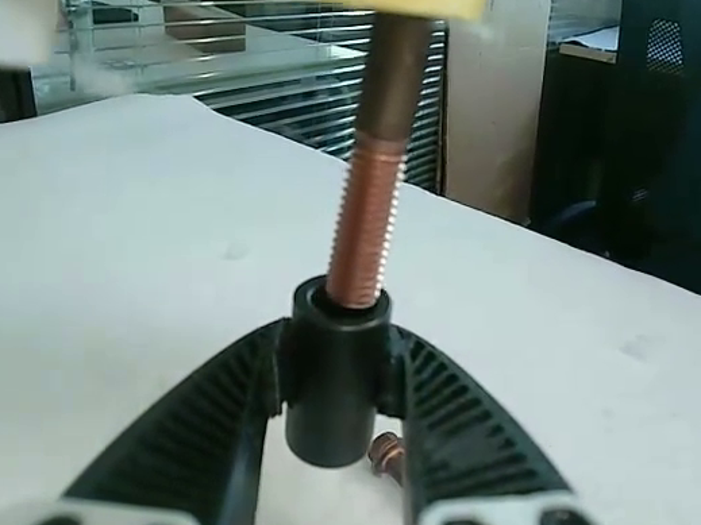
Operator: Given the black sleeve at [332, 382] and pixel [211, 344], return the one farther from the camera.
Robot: Pixel [211, 344].
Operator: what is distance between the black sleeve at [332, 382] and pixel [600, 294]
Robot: 34.7 centimeters.
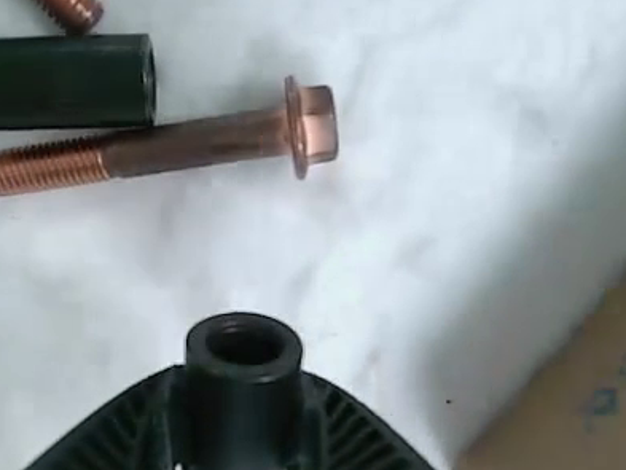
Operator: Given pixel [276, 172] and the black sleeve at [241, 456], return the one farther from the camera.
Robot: Pixel [276, 172].
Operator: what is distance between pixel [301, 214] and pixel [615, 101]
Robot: 6.7 centimeters.
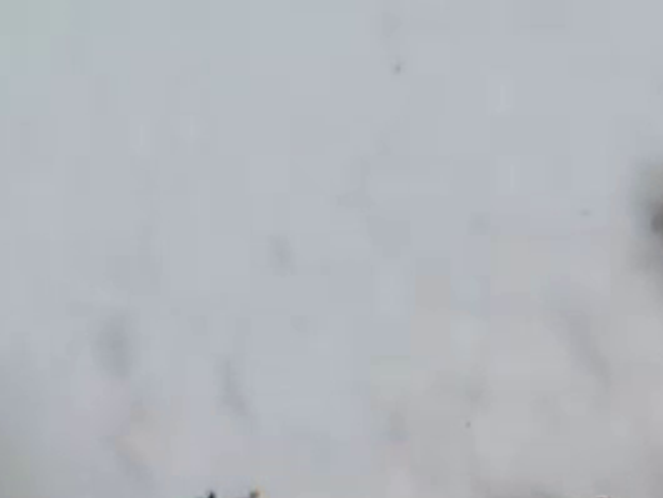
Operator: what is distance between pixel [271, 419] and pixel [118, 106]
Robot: 7.0 centimeters.
